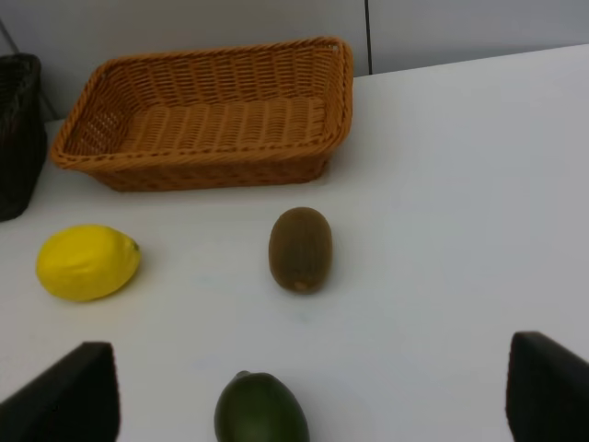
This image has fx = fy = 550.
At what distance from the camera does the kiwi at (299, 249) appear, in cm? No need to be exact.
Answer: Maybe 44 cm.
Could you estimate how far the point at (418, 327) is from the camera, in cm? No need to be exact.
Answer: Roughly 42 cm.
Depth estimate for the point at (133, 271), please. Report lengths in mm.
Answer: The depth is 486 mm.
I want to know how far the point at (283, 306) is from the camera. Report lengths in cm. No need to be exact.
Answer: Its depth is about 46 cm.
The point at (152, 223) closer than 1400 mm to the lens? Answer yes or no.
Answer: Yes.
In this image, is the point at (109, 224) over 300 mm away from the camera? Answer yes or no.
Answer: Yes.
